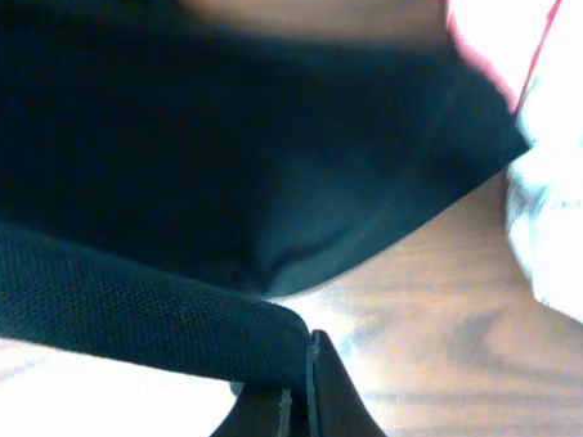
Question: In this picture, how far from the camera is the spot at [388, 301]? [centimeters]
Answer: 26.5 centimeters

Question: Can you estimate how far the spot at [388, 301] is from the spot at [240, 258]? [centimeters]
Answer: 9.7 centimeters

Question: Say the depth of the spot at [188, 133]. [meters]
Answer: 0.260 meters

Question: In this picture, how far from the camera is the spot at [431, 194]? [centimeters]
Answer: 26.5 centimeters

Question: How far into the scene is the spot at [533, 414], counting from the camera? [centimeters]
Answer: 26.7 centimeters

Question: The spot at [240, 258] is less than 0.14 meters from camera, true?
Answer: no

